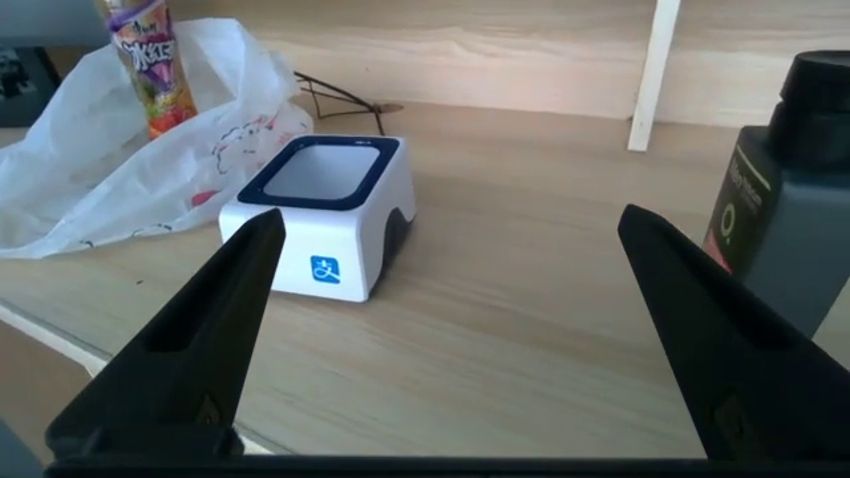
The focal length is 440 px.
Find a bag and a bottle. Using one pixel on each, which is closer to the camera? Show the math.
Bag: at (101, 186), depth: about 32.8 cm
Bottle: at (161, 68), depth: about 44.7 cm
Depths: 32.8 < 44.7
Answer: bag
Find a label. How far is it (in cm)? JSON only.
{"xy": [745, 205], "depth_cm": 18.3}
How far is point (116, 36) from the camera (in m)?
0.424
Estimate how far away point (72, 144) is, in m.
0.435
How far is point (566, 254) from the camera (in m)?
0.297
